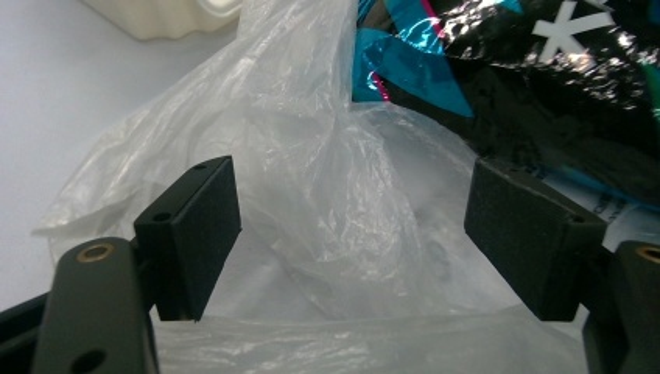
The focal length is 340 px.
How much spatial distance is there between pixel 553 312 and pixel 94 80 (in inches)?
9.26

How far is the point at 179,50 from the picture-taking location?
0.206 m

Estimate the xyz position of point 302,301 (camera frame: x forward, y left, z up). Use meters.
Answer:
(0.130, 0.011, -0.044)

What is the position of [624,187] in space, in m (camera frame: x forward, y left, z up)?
(0.144, -0.127, 0.000)

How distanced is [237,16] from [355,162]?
13.5 cm

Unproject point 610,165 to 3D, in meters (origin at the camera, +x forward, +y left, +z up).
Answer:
(0.141, -0.118, 0.009)

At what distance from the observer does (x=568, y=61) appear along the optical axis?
0.134 metres

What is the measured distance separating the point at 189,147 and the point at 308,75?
0.075m

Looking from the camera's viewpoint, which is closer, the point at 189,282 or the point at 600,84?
the point at 189,282

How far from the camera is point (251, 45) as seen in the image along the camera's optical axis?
20.2 centimetres

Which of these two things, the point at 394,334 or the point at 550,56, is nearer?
the point at 394,334

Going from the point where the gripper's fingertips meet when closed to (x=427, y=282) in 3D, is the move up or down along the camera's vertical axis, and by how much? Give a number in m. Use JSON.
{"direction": "down", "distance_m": 0.034}

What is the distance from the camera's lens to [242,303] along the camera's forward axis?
13.0 cm

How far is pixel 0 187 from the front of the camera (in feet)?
0.509

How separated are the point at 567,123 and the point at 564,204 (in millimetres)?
87

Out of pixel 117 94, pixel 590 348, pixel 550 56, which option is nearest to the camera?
pixel 590 348

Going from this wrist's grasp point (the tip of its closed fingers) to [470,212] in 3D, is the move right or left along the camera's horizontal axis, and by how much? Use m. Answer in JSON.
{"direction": "right", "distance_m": 0.034}

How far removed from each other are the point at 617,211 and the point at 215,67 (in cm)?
21.8

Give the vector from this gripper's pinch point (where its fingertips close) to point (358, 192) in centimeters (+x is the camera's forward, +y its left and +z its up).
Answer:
(4.1, -0.3, 0.0)

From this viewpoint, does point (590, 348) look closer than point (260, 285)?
Yes

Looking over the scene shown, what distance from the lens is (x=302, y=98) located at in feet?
0.594

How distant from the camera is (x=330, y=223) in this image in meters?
0.142

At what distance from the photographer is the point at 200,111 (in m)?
0.179

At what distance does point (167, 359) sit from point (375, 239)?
0.083m

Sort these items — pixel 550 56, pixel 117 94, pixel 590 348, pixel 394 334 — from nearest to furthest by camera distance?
pixel 590 348 → pixel 394 334 → pixel 550 56 → pixel 117 94

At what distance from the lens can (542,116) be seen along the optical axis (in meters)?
0.143

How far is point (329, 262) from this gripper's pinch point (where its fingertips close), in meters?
0.034
